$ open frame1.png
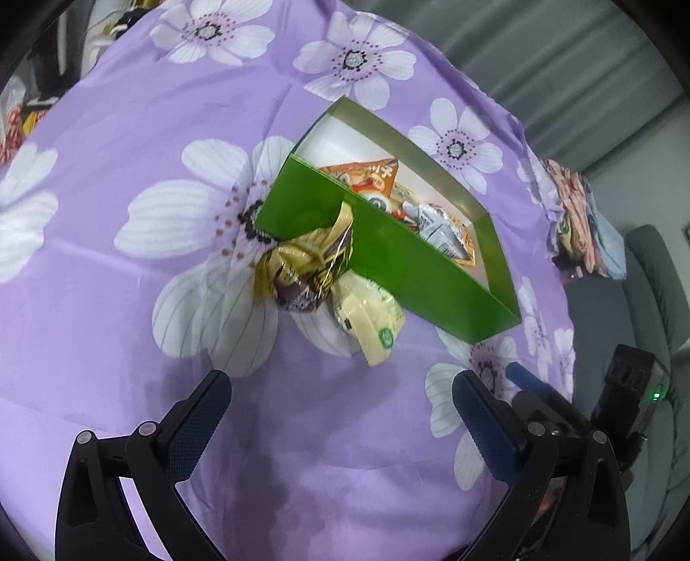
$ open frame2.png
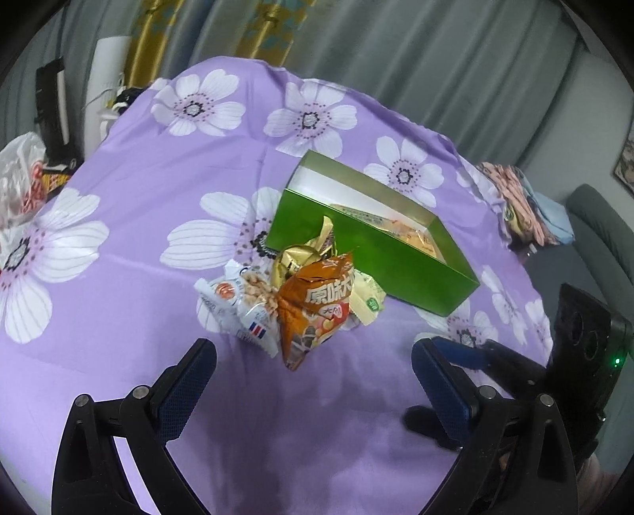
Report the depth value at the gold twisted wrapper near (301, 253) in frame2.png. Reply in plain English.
It's 21cm away.
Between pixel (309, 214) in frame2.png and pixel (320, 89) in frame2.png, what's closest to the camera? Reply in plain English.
Pixel (309, 214) in frame2.png, by the look of it.
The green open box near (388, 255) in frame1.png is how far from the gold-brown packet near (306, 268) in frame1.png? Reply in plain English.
Just about 7cm.
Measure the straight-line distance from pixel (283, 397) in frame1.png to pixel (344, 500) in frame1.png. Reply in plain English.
Just about 9cm.
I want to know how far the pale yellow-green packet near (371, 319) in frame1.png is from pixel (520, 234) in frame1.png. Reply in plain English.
I get 61cm.
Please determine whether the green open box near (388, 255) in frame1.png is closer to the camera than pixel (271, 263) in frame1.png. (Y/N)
N
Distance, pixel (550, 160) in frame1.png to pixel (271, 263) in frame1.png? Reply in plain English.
They're about 99cm apart.
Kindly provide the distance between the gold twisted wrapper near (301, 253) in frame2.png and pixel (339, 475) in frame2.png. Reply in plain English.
It's about 18cm.
